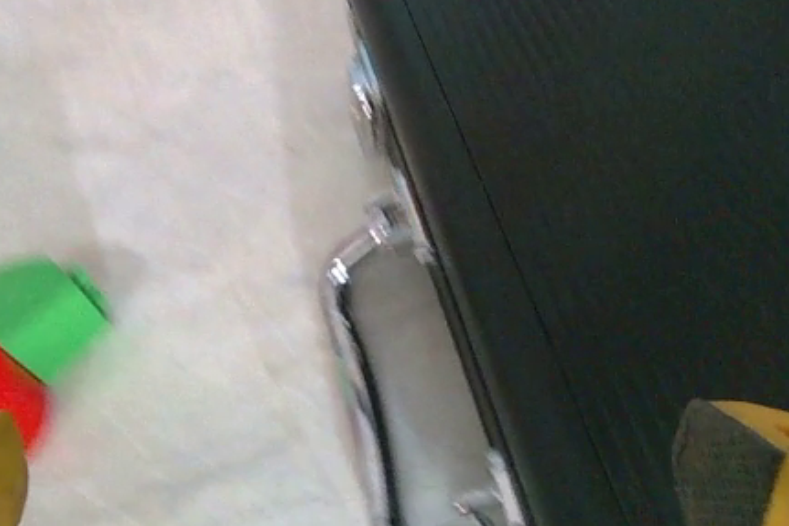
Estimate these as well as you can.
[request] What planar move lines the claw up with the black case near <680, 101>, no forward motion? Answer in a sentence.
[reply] The planar move that aligns the end effector with the black case near <680, 101> is 0.094 m to the right and 0.002 m up.
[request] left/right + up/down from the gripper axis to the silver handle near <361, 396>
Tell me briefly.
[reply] You'd move 0.004 m to the right and 0.087 m down.
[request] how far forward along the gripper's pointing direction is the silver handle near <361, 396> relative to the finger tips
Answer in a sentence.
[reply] Depth-wise, along the approach, the silver handle near <361, 396> lies in front of the fingers by 0.102 m.
